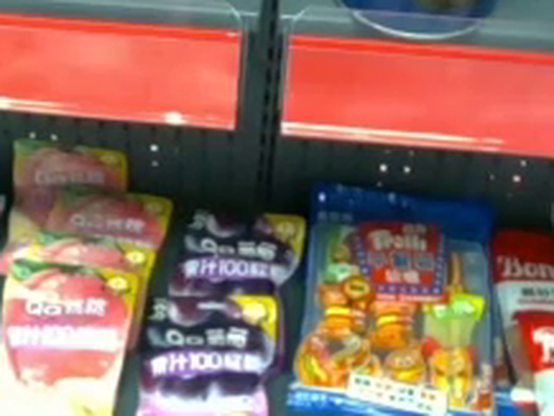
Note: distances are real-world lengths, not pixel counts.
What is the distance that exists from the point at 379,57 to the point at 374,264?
1.329 ft

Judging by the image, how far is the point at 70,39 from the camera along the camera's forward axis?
338mm

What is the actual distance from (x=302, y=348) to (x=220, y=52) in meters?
0.381

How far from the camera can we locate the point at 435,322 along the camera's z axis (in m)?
0.703

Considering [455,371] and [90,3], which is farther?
[455,371]

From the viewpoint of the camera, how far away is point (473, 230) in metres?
0.768

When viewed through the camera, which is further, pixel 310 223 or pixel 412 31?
pixel 310 223

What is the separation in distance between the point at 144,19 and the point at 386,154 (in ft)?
1.510

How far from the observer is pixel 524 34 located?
34.2 cm

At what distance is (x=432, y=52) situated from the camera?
337 millimetres

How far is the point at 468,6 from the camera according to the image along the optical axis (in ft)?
1.091

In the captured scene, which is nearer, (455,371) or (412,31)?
(412,31)

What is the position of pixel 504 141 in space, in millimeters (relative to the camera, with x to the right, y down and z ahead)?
(88, -26, 351)

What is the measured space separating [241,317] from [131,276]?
0.098 meters

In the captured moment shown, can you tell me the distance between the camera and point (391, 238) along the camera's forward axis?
0.750 meters

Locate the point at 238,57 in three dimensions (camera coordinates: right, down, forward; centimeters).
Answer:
(-1.7, -6.0, 34.1)

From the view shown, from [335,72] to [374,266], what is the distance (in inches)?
15.82

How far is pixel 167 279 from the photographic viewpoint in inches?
28.62

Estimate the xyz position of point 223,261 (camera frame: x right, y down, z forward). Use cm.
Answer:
(-5.0, 4.8, 73.1)

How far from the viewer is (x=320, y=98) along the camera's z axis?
1.131 feet

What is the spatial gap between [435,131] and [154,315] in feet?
1.361
